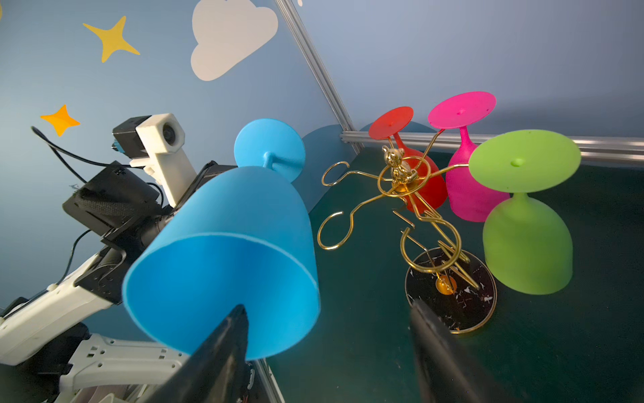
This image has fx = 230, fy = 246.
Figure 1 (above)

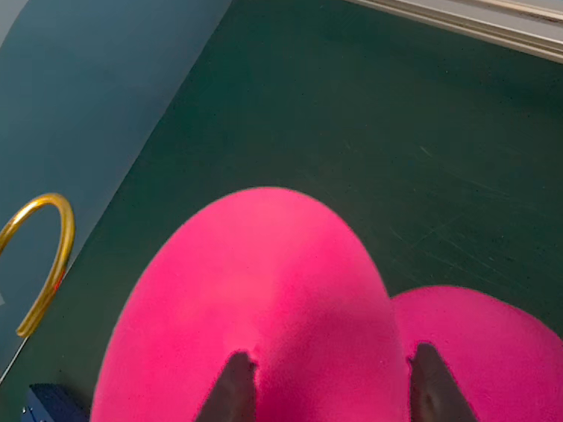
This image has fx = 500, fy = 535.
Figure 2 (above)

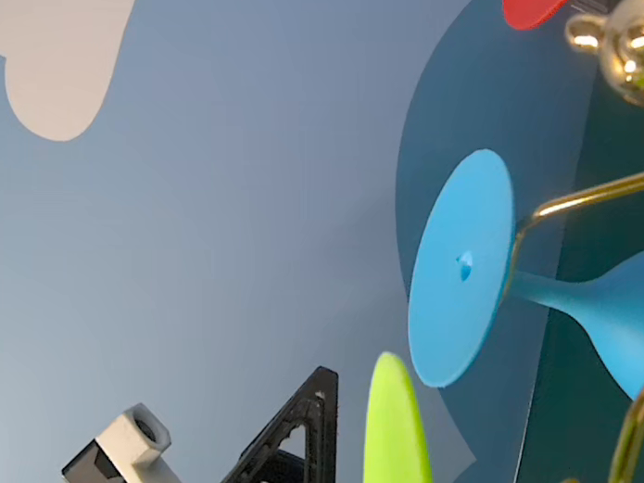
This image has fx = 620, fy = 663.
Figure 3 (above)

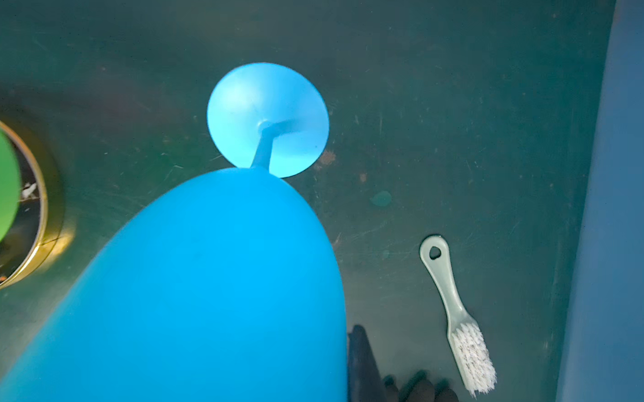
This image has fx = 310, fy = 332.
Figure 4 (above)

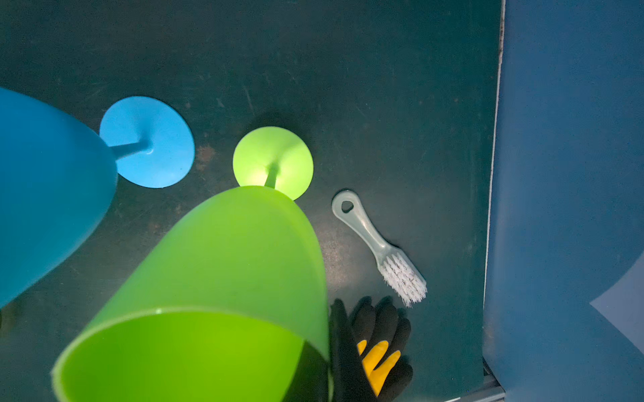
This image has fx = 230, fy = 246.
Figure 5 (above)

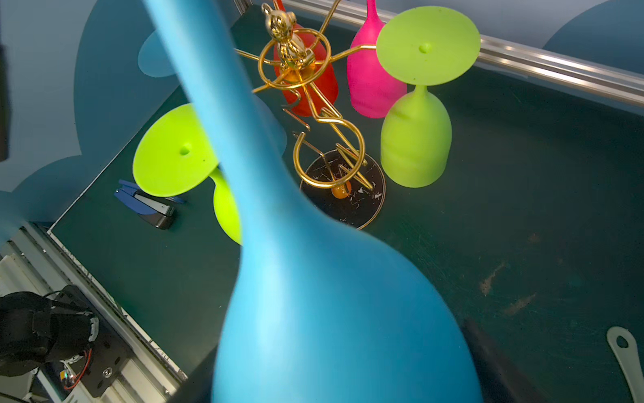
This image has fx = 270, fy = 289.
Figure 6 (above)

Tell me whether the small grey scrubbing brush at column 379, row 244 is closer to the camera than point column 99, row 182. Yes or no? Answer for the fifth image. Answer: no
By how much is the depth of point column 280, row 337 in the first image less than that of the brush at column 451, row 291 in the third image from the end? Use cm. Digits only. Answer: 20.5
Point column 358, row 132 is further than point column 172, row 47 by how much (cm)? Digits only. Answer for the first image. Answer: 30.2
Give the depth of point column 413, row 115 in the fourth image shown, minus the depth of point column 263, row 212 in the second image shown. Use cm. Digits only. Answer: 18.6
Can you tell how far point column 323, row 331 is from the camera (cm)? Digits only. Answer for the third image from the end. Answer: 6.9
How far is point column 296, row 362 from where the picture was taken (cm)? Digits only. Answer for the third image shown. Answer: 69.8
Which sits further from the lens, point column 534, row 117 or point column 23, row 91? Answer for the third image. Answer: point column 534, row 117
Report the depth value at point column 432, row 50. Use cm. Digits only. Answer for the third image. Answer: 72.4
